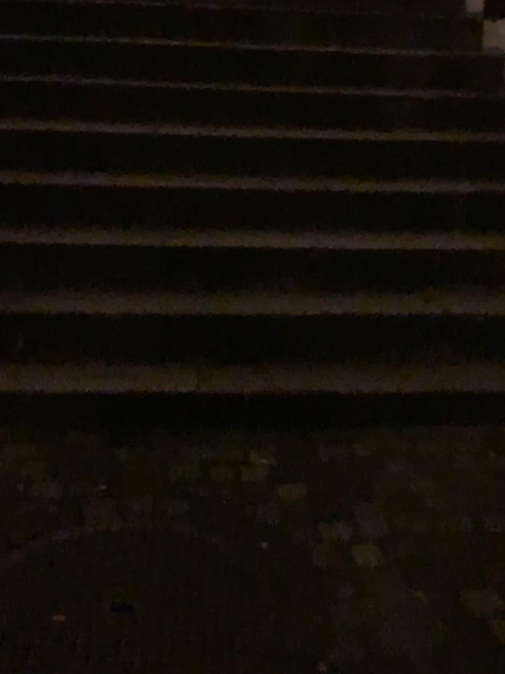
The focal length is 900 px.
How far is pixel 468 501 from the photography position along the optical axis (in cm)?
238

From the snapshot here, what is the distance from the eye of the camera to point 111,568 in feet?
7.01

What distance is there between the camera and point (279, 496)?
2445 millimetres

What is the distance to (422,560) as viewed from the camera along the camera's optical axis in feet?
7.01

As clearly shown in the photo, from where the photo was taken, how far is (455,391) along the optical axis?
9.37ft

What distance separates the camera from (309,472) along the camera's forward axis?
8.39 feet

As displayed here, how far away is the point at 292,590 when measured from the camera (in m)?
2.07

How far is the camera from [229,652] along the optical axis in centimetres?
186

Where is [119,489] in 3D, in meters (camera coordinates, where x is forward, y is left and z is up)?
(2.47, 0.36, -0.41)

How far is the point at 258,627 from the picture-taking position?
1.94 metres
